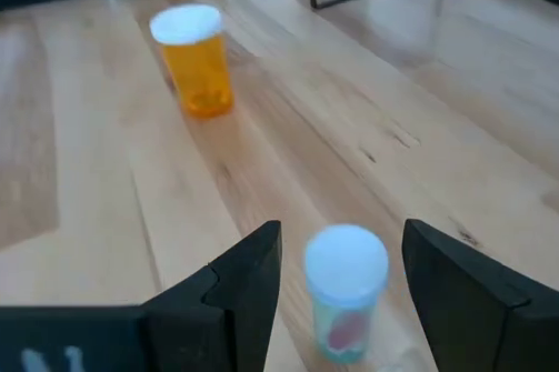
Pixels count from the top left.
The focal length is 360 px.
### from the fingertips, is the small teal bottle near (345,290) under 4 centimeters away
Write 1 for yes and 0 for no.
1

